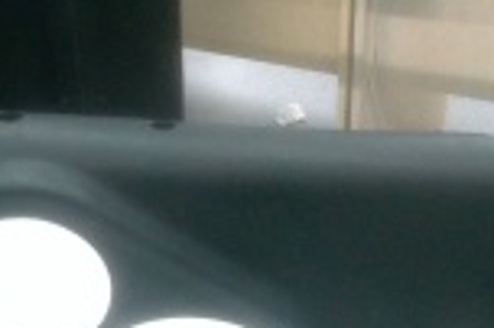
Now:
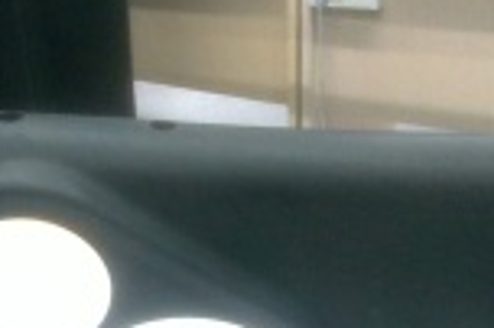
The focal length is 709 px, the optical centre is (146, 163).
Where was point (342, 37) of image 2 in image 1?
[398, 5]
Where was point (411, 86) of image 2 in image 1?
[468, 57]
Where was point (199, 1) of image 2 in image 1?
out of view
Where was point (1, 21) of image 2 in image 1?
out of view
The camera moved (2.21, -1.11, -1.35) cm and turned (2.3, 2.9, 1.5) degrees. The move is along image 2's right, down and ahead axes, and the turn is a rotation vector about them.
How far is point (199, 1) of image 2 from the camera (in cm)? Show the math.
Match in image 1: out of view, so can't triangulate
Estimated depth ≈ 181.3 cm
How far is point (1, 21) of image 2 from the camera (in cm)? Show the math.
Match in image 1: out of view, so can't triangulate
Estimated depth ≈ 153.0 cm
